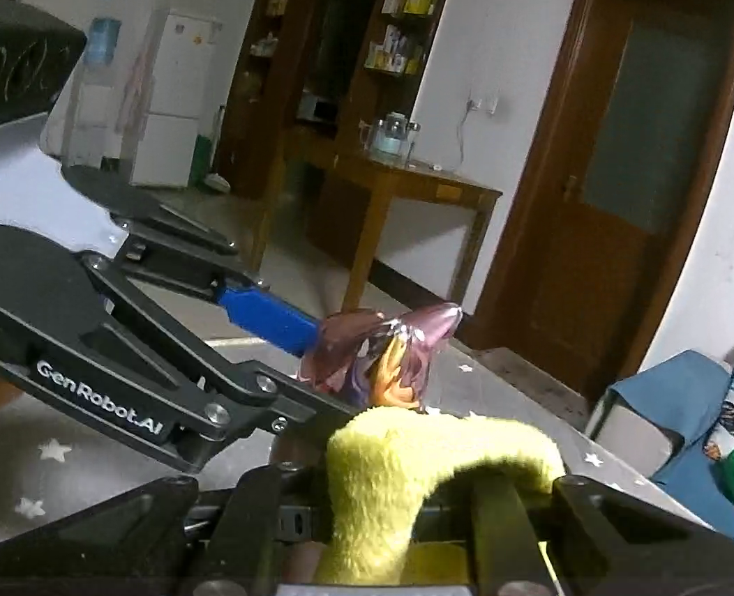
1. Determine whether the folded yellow cloth at (x=405, y=462) is located at a distance greater than 5.6 cm from the camera. Yes or no?
Yes.
2. Need depth of the lid at (x=382, y=352) from the camera. (in cm)
17
3. Depth-wise, which is further back, the spot at (x=377, y=6) or the spot at (x=568, y=390)?
spot at (x=377, y=6)
